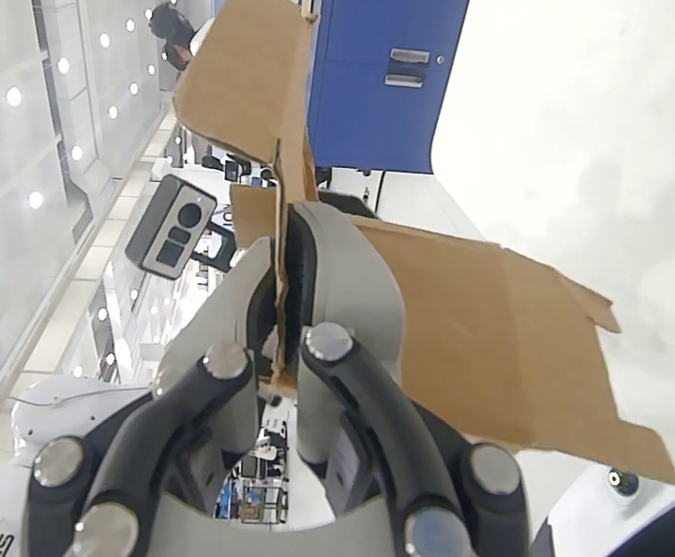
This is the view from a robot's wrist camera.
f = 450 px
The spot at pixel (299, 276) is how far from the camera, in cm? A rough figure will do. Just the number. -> 11
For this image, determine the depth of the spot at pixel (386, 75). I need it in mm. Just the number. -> 1283
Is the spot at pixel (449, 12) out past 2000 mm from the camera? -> No
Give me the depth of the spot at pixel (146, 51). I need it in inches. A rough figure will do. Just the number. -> 262
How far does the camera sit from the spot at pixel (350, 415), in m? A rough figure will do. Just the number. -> 0.08
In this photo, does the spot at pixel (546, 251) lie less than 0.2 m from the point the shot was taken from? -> No
